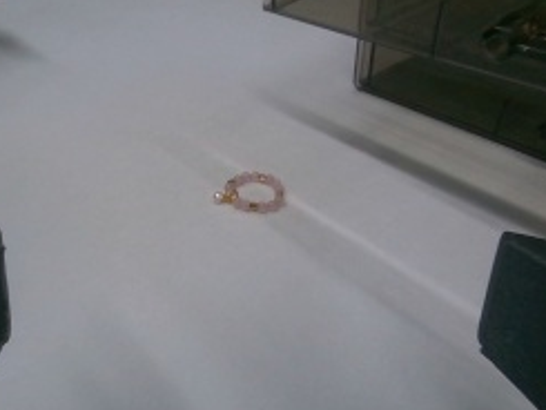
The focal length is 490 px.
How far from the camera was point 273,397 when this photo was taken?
14.7cm

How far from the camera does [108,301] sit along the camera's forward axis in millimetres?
174

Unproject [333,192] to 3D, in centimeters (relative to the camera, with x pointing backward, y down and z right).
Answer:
(-22.3, -0.5, 2.6)

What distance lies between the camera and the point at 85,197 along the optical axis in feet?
0.727

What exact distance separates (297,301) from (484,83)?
0.454 ft

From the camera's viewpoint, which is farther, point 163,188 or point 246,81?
point 246,81

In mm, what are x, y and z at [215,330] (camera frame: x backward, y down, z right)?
(-165, 44, -20)

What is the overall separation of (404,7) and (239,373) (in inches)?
5.10

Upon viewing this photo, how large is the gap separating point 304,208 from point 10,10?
39.6cm

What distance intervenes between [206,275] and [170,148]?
0.304 feet

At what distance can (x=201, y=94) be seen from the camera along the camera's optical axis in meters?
0.295

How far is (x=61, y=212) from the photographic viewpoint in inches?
8.40

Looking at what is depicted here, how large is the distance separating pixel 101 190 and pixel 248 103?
0.104m

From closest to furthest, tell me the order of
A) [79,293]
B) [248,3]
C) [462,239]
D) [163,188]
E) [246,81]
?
[79,293] < [462,239] < [163,188] < [246,81] < [248,3]

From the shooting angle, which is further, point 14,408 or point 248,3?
point 248,3

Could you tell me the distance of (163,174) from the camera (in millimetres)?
234

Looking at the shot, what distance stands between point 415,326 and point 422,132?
12.1 centimetres

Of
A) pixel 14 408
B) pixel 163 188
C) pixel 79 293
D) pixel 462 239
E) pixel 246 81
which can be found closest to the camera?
pixel 14 408

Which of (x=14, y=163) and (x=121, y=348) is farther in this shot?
(x=14, y=163)

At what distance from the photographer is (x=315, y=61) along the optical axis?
32.4cm

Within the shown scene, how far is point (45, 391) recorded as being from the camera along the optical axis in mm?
146

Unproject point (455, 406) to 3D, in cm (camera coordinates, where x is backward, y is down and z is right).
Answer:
(-14.8, 5.8, 5.2)

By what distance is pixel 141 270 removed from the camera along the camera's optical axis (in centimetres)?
18.7
